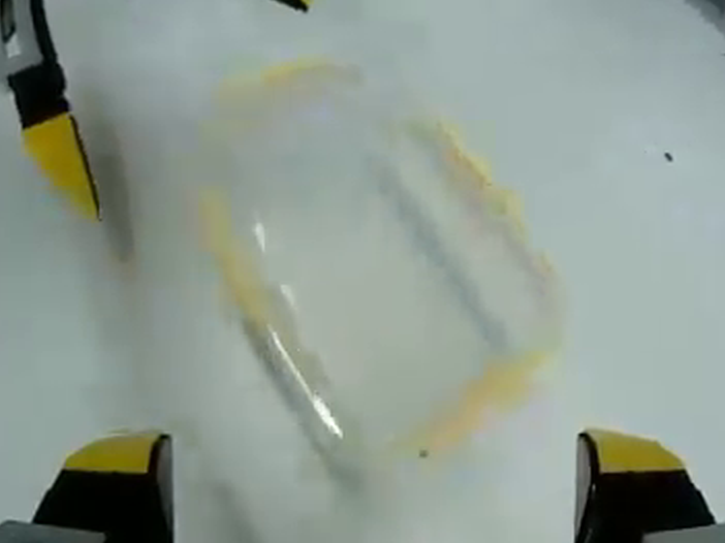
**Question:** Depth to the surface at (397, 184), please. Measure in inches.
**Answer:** 10.3 in

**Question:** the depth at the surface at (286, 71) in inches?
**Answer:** 11.8 in

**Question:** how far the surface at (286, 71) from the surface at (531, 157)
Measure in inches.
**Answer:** 7.6 in

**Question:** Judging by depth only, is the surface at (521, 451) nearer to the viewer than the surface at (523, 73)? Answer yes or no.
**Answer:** Yes

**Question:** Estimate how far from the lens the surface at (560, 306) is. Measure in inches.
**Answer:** 9.3 in

